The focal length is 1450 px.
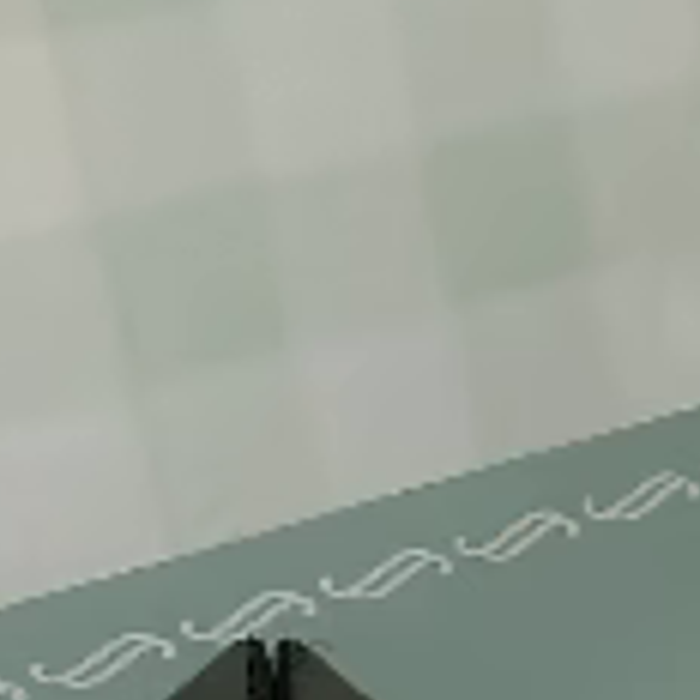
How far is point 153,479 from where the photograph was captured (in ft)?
1.07

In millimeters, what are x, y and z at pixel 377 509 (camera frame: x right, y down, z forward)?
(7, 38, 346)

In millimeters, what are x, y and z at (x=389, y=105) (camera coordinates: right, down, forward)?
(9, -57, 343)

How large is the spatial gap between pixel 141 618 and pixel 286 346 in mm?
71

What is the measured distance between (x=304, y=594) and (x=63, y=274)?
3.68 inches

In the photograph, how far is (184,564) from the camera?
0.33 metres

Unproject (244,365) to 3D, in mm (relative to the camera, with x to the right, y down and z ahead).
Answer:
(-24, 3, 334)

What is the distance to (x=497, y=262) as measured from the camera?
0.35m

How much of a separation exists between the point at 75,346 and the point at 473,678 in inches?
5.04

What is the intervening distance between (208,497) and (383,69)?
0.352 ft

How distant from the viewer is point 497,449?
356 mm

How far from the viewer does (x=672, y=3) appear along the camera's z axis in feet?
1.20

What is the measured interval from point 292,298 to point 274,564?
6.2cm

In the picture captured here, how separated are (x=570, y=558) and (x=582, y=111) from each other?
0.360ft

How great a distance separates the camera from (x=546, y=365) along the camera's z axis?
35.9 cm

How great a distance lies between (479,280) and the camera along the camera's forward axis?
0.35m

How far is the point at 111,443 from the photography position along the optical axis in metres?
0.32

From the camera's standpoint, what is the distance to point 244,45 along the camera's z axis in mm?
331
